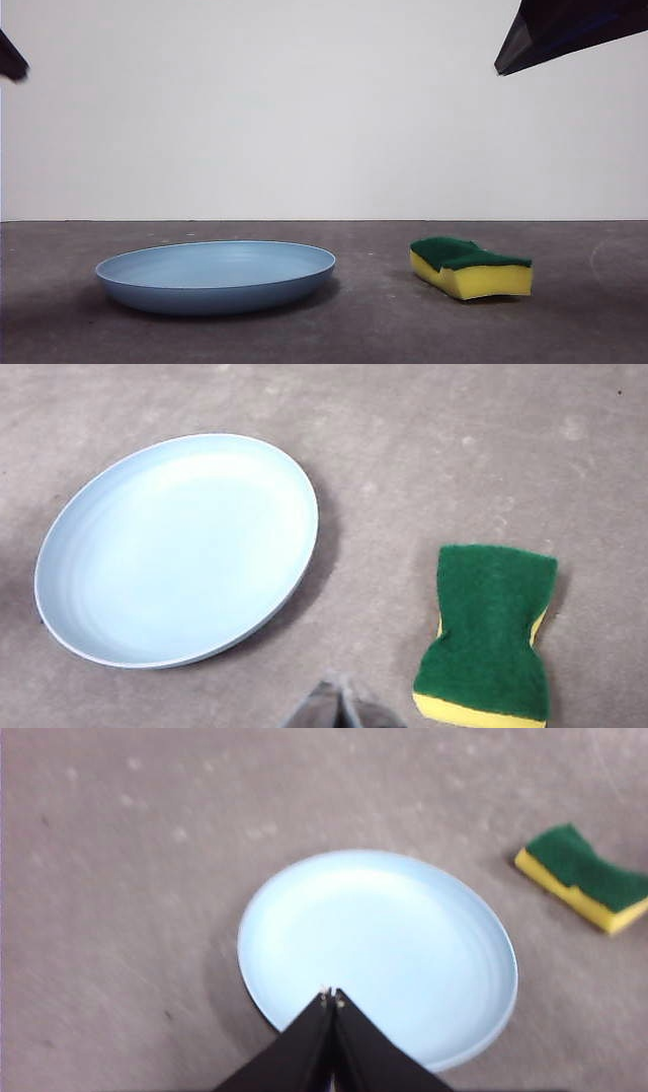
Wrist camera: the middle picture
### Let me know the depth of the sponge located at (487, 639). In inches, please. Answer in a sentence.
The distance between the camera and the sponge located at (487, 639) comes out to 11.2 inches.

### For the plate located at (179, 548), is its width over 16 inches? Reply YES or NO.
NO.

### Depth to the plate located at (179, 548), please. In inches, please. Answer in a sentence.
In camera coordinates, the plate located at (179, 548) has a depth of 15.3 inches.

